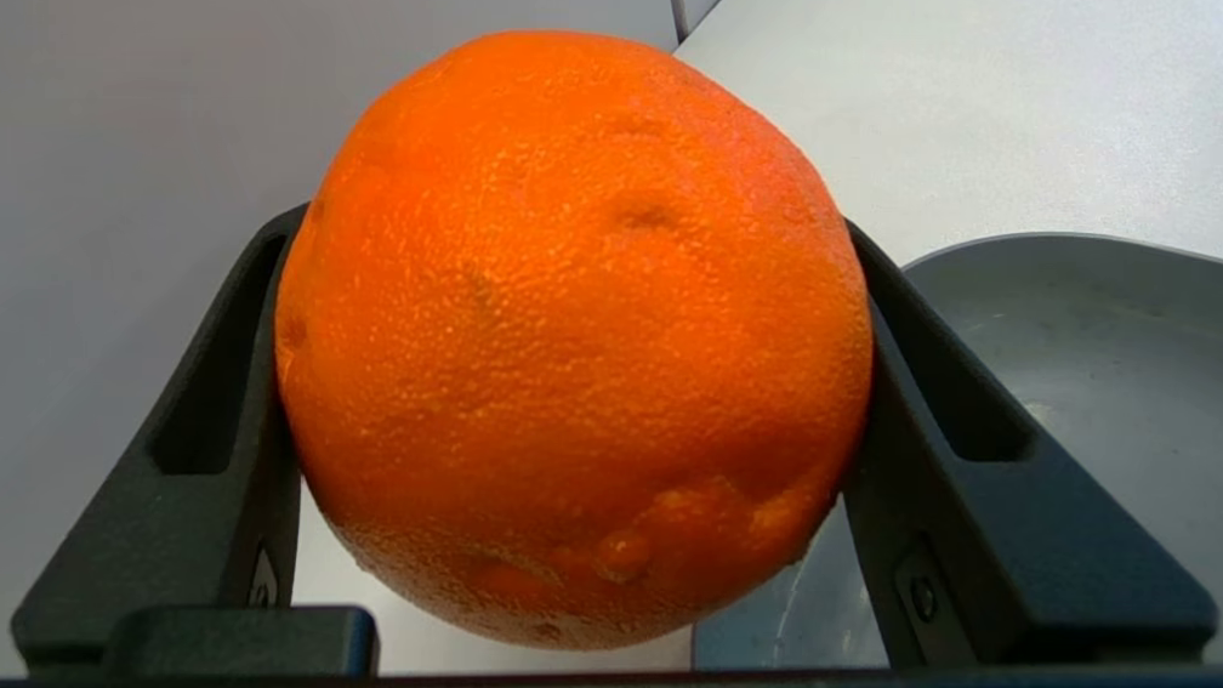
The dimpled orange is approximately 63 mm in width.
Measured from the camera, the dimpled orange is 69 mm away.
